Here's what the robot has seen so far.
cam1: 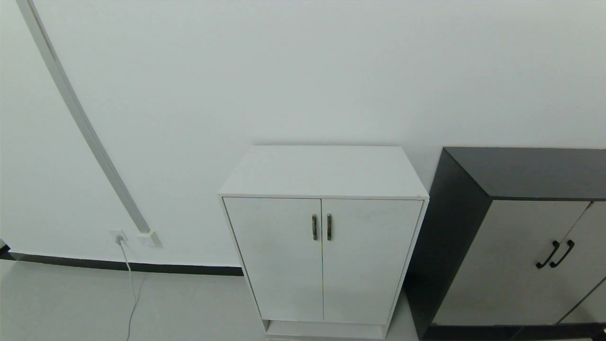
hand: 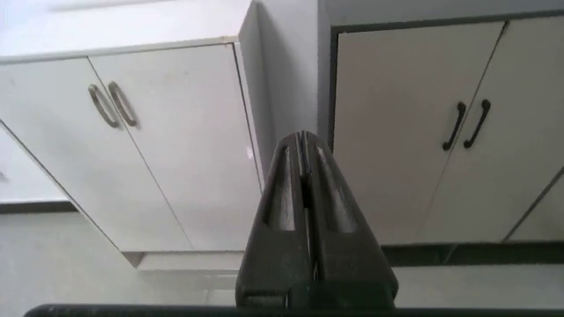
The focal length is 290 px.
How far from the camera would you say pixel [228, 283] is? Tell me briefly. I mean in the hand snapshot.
About 980 mm.
